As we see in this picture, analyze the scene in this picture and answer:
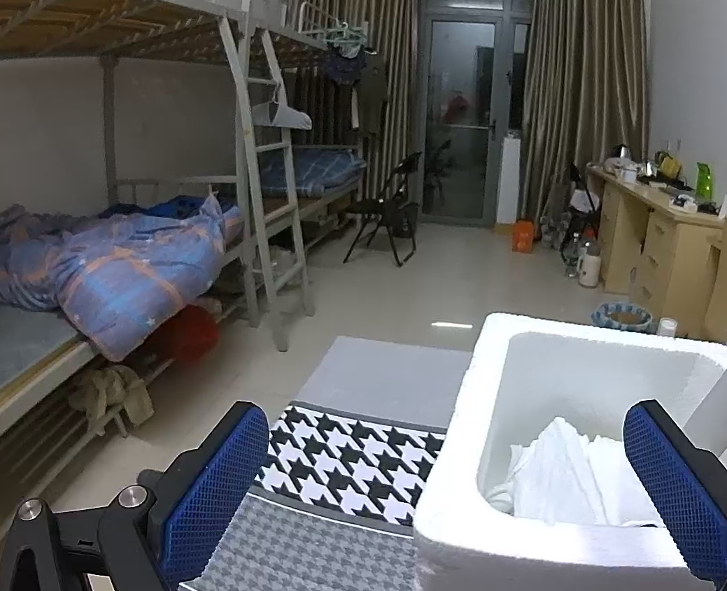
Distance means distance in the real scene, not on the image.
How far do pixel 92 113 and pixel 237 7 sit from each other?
1.718 meters

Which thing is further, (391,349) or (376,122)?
(376,122)

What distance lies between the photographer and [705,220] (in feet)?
4.400

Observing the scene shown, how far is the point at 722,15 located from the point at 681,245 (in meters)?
1.685

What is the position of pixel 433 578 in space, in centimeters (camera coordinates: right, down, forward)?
(2.1, 10.6, 13.4)

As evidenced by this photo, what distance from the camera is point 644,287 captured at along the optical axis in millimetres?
1826

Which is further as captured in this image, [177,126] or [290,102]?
[290,102]

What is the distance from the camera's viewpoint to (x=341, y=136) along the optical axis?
3.765 m

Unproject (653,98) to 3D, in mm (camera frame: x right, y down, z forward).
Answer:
(2379, -1684, 2757)

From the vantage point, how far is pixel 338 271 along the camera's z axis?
2.921m

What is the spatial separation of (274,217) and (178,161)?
134.1 cm

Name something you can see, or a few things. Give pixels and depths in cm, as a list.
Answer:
- white foam box (554, 582): 11.2 cm
- black-and-white houndstooth cloth (344, 457): 37.5 cm

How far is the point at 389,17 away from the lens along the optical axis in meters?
3.251

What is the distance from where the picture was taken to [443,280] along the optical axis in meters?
2.725

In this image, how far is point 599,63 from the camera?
2.888 meters

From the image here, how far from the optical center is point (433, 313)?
2.306 meters

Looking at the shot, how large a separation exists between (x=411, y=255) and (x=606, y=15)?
2.740 m

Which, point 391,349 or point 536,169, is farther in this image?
point 536,169
